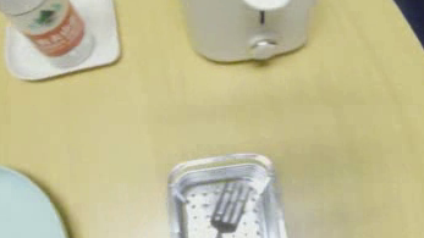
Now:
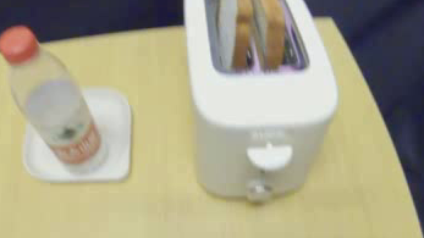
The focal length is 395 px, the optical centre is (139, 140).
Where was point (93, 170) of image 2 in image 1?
[81, 58]
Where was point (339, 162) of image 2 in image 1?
[342, 23]
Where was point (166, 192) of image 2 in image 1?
[164, 71]
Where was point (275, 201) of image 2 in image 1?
[281, 61]
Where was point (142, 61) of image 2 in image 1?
out of view
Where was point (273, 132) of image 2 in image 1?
out of view
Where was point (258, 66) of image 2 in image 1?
out of view
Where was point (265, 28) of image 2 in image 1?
out of view
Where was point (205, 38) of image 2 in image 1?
out of view
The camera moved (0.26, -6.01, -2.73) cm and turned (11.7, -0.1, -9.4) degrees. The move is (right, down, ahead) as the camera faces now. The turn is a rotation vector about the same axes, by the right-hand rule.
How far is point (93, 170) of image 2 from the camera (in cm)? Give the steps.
In image 1: (81, 58)
Lens distortion: too large to triangulate
Depth by eye ~ 45.3 cm
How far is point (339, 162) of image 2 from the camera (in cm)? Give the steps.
In image 1: (342, 23)
Lens distortion: too large to triangulate
Depth by eye ~ 41.4 cm
